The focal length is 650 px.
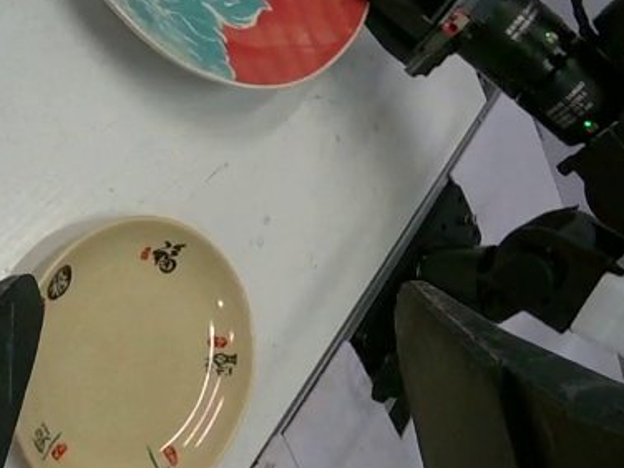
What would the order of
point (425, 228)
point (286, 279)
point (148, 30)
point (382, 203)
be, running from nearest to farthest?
point (148, 30), point (286, 279), point (382, 203), point (425, 228)

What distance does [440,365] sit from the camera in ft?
0.393

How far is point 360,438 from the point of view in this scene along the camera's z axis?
0.490m

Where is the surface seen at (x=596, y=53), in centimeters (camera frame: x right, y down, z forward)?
(17.0, -10.8, 40.8)

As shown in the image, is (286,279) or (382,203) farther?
(382,203)

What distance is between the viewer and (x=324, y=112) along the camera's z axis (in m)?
0.475

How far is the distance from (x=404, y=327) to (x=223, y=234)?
0.857ft

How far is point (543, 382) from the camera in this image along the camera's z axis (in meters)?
0.089

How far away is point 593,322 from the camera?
1.490 feet

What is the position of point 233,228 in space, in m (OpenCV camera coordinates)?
(-0.049, -0.004, 0.403)

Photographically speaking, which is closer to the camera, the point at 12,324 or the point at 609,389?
the point at 609,389

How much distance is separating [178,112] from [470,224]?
1.102ft

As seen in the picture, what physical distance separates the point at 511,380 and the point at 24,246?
26.4 cm

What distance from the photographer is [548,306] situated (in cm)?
46.6

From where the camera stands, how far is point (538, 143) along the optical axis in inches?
29.86

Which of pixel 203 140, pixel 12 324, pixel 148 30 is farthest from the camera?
pixel 203 140

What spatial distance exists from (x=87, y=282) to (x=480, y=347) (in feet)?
0.843

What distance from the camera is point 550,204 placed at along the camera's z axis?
0.775m

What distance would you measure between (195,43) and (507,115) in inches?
17.38

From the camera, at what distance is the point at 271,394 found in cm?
42.2

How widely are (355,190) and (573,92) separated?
0.162 meters

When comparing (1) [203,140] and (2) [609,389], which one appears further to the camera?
(1) [203,140]

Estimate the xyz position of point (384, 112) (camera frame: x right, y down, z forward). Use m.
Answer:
(0.057, -0.099, 0.535)
